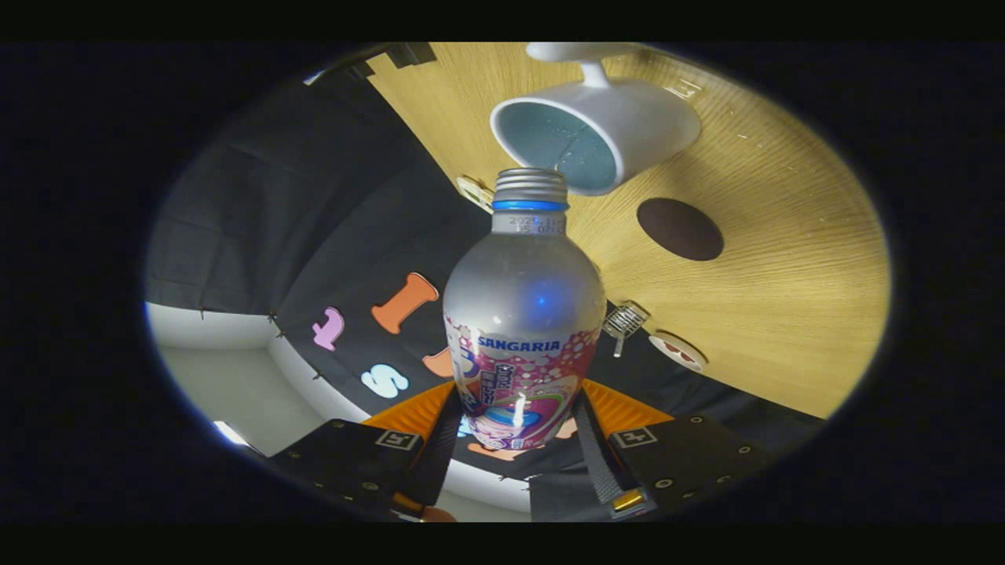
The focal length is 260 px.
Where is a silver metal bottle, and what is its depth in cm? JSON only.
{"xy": [524, 303], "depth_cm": 7.9}
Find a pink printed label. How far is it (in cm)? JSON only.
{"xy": [518, 375], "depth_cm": 8.9}
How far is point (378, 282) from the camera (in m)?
0.832
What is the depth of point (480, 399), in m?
0.102
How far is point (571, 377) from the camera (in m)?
0.096
